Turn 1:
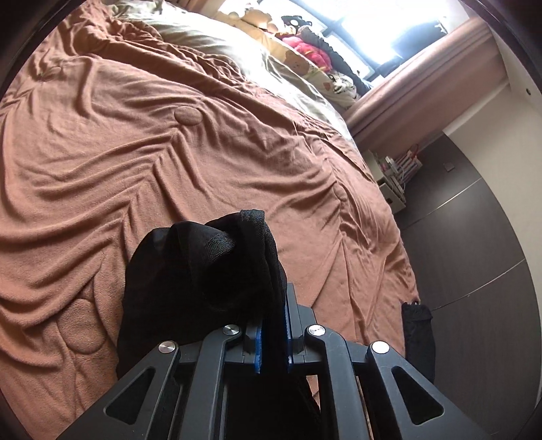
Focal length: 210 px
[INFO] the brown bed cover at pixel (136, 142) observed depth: 228 mm.
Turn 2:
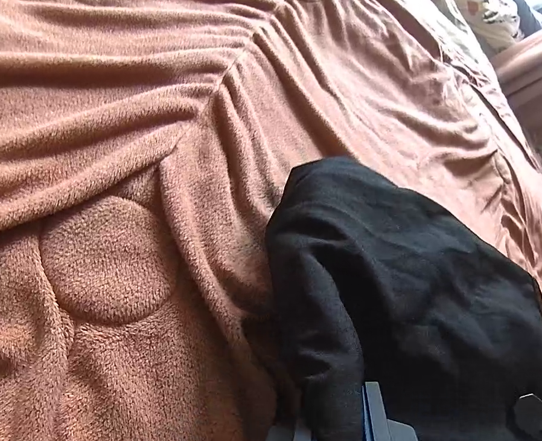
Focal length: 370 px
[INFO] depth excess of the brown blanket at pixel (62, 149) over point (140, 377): 21 mm.
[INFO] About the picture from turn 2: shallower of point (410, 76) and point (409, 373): Point (409, 373).
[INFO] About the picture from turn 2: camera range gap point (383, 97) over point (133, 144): 211 mm.
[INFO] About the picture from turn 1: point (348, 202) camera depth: 505 mm.
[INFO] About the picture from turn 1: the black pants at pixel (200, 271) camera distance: 89 mm.
